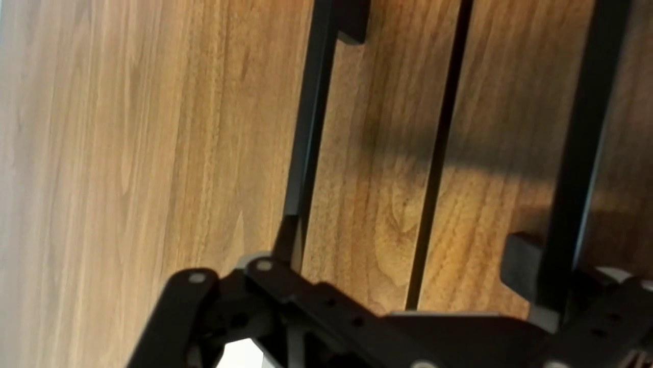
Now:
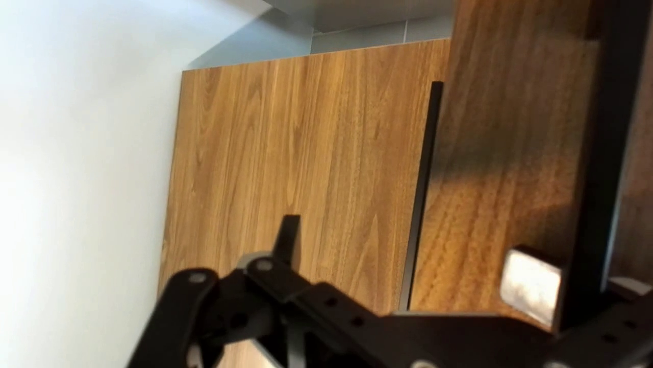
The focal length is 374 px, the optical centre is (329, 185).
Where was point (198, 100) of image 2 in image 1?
[19, 32]
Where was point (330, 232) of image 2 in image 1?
[177, 240]
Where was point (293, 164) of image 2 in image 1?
[128, 127]
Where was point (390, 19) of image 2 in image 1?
out of view
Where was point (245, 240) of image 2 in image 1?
[71, 245]
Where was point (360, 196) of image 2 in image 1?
[219, 180]
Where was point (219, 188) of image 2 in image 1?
[42, 164]
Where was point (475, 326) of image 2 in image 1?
on the gripper
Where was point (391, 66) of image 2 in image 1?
out of view
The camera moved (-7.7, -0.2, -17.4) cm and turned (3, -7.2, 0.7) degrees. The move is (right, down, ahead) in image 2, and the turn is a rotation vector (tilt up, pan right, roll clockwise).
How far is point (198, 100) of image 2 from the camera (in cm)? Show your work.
In image 1: (19, 32)
Lens distortion: small
Without the rotation = (19, 32) rotated by (-3, 7.2, -0.7) degrees = (94, 70)
Parallax in x = 94 − 198 = -104 px
Pixels from centre = 94 − 329 = -235 px
Depth = (focal length × move right − pixels from centre × move ahead) / parallax = (374 × (-7.7) − (-235) × (-17.4)) / (-104) = (-2879.8 − 4089) / (-104) = -6968.8 / (-104) = 67.0 cm
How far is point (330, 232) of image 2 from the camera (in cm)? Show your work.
In image 1: (177, 240)
Lens distortion: small
Without the rotation = (177, 240) rotated by (-3, 7.2, -0.7) degrees = (229, 259)
Parallax in x = 229 − 330 = -101 px
Pixels from centre = 229 − 329 = -100 px
Depth = (focal length × move right − pixels from centre × move ahead) / parallax = (374 × (-7.7) − (-100) × (-17.4)) / (-101) = (-2879.8 − 1740) / (-101) = -4619.8 / (-101) = 45.7 cm
